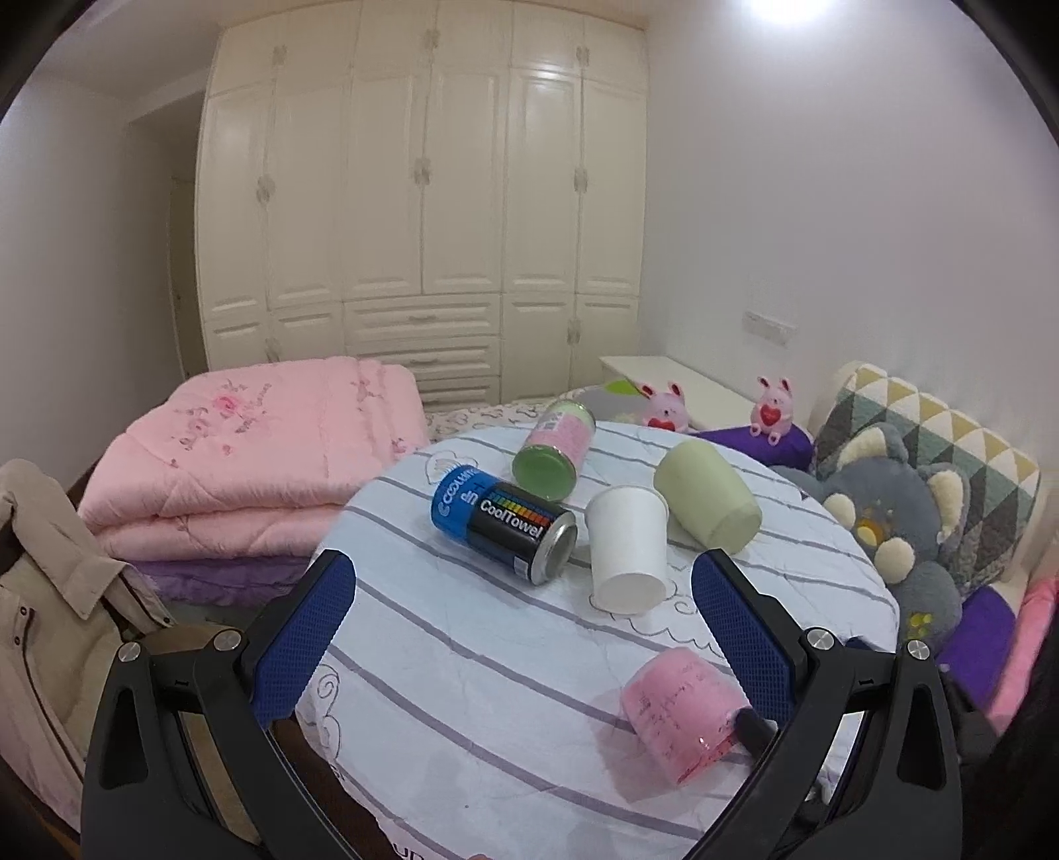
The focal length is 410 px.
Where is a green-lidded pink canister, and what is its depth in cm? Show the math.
Pixel: (546, 467)
Edge pixels: (529, 435), (583, 460)
Size in the image = √((583 − 529)² + (460 − 435)²) = 60 px
Real size ≈ 5.9 cm
Depth = focal length × real size / size in the image = 410 × 5.9 / 60 = 40.3 cm
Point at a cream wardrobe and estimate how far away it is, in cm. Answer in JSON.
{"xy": [421, 180], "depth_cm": 158.6}
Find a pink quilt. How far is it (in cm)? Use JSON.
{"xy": [248, 461], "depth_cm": 72.0}
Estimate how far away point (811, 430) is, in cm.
91.3
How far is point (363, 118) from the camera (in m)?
1.360
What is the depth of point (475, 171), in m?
1.633
